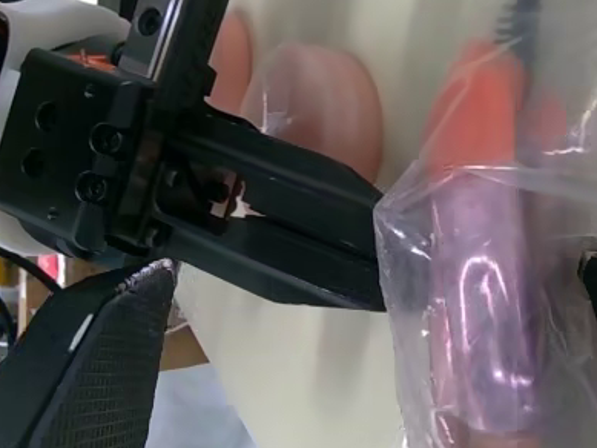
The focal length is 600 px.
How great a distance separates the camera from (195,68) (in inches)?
5.27

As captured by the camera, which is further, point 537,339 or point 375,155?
point 375,155

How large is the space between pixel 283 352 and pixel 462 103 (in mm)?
110

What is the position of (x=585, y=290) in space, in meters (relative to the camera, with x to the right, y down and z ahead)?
(0.045, 0.010, 0.092)

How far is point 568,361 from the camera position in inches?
3.58

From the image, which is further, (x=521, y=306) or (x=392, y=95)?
(x=392, y=95)

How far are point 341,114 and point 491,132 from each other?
65 millimetres

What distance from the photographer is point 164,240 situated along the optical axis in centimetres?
13.1

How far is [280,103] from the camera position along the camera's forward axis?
17.7cm

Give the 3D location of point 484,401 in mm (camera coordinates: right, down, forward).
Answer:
(28, 27, 88)

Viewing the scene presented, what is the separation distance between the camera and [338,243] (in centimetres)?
11.4

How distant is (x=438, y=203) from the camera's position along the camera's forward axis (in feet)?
0.331

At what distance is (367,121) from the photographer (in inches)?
5.92

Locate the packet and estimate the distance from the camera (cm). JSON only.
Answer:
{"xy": [567, 172], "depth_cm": 9.1}

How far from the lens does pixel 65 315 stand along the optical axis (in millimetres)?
73

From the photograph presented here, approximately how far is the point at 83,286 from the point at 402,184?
5.8cm

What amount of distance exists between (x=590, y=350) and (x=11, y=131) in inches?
4.45

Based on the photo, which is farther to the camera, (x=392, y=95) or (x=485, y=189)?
(x=392, y=95)
